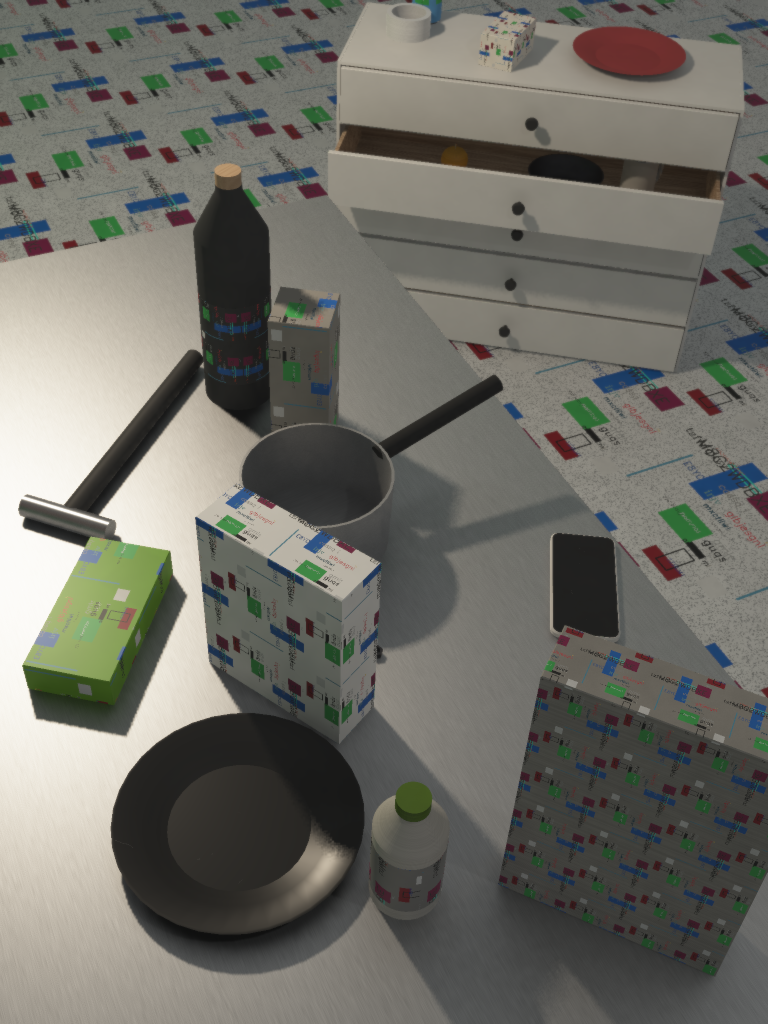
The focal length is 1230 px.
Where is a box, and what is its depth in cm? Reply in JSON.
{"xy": [289, 610], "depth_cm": 111.7}
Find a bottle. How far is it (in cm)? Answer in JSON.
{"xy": [408, 853], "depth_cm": 100.5}
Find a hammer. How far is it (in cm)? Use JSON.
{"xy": [110, 462], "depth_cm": 144.7}
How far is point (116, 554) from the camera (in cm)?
132.2
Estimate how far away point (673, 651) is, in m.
1.305
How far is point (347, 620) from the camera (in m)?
1.084
